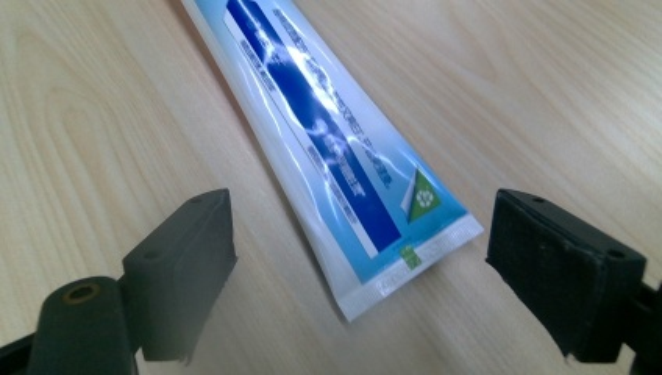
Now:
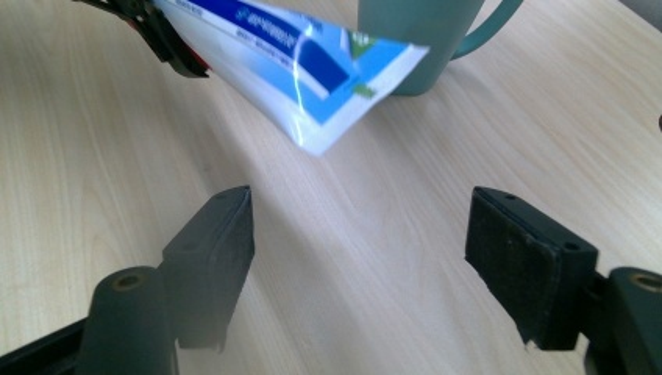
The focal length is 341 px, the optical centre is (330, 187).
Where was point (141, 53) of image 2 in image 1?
out of view
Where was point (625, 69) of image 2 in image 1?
out of view
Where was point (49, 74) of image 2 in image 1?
out of view
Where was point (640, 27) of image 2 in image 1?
out of view
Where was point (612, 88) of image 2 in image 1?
out of view
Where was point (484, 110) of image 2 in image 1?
out of view
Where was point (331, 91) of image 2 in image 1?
moved
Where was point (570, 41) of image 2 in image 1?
out of view
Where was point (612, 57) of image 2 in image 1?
out of view
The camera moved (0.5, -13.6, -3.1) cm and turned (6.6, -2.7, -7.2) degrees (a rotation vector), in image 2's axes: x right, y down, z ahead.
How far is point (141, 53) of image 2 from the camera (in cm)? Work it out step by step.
Same point in image 1: out of view, so can't triangulate
Depth by eye ≈ 29.1 cm
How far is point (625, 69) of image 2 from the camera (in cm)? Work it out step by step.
Same point in image 1: out of view, so can't triangulate
Depth by eye ≈ 31.2 cm
